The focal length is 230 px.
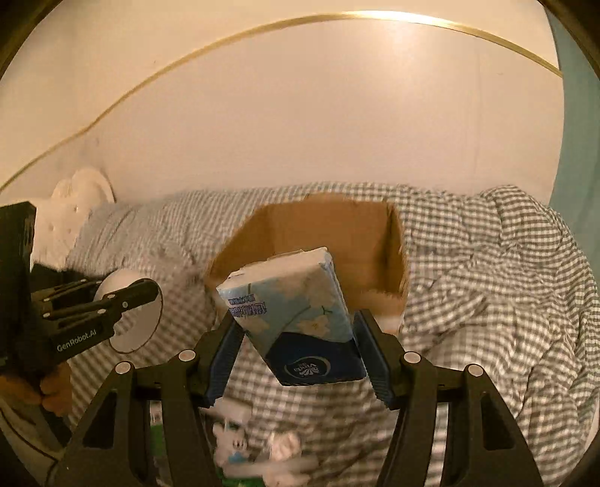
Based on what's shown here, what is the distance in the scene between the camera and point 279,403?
0.28m

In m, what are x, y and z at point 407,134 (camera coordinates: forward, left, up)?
(0.406, -0.230, 0.257)

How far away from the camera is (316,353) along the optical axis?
10.0 centimetres

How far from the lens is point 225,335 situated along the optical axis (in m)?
0.09

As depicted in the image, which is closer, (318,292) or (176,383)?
(176,383)

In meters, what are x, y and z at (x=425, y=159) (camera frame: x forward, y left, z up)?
(0.417, -0.273, 0.205)

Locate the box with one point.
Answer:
(330,229)

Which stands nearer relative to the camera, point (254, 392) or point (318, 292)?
point (318, 292)

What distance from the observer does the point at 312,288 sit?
0.09 metres

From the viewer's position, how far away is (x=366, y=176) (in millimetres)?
514

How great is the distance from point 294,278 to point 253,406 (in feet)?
0.98

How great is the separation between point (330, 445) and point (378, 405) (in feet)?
0.28

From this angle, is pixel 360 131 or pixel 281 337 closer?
pixel 281 337

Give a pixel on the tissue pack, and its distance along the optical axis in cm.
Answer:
(296, 315), 9.3 cm

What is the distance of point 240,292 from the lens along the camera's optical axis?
9.2 centimetres

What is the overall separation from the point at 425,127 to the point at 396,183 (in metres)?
0.16

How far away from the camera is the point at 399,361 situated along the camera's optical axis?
7.1cm

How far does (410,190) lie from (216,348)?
1.715 feet

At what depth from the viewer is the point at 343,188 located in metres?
0.55
